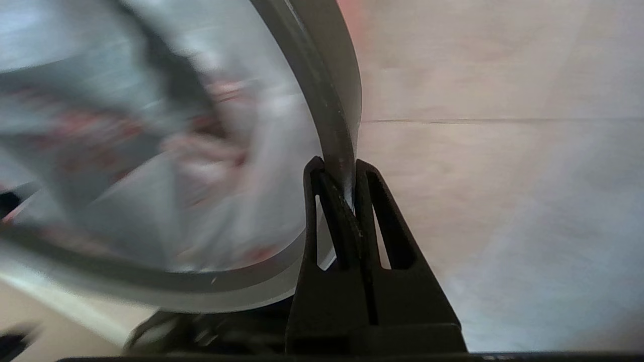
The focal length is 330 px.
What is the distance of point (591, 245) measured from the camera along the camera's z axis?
22.20 inches

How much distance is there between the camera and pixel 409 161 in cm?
49.1

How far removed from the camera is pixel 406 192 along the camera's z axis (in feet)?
1.746

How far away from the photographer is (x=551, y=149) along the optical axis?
0.458 m

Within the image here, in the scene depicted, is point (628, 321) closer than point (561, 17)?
No

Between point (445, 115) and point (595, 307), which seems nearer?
point (445, 115)

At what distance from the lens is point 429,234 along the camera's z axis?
59.5cm

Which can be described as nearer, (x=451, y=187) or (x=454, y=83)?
(x=454, y=83)

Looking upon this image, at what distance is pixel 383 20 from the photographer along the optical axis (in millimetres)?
363

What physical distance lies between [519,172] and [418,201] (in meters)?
0.157

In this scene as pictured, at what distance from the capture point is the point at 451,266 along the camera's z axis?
60.5 cm

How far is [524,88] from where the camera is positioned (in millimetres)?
403

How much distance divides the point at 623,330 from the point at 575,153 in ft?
1.548

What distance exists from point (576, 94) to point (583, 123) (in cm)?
5.1

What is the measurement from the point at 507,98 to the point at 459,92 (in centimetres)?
6.3

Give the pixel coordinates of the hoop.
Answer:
(329, 100)

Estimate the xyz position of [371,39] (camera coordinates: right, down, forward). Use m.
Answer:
(0.056, -0.167, 0.378)

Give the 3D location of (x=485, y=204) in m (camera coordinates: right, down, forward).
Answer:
(0.271, 0.039, 0.537)
